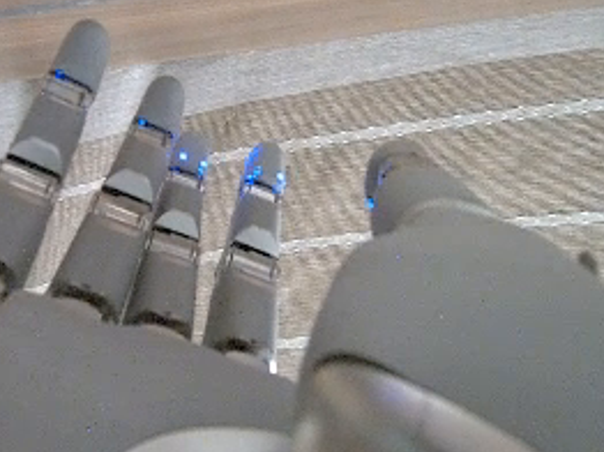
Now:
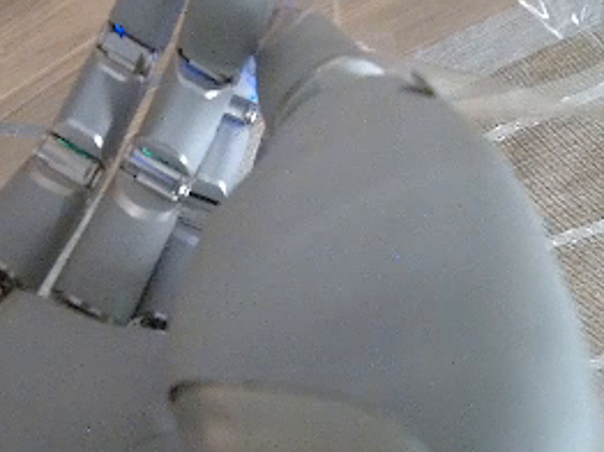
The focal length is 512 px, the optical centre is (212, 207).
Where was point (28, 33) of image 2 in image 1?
out of view
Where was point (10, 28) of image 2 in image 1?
out of view
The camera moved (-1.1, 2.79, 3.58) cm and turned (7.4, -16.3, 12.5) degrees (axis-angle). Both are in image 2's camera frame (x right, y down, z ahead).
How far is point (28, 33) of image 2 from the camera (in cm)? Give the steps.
Match in image 1: out of view, so can't triangulate
Depth ≈ 25.6 cm
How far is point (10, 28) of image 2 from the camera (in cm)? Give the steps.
Match in image 1: out of view, so can't triangulate
Depth ≈ 24.7 cm
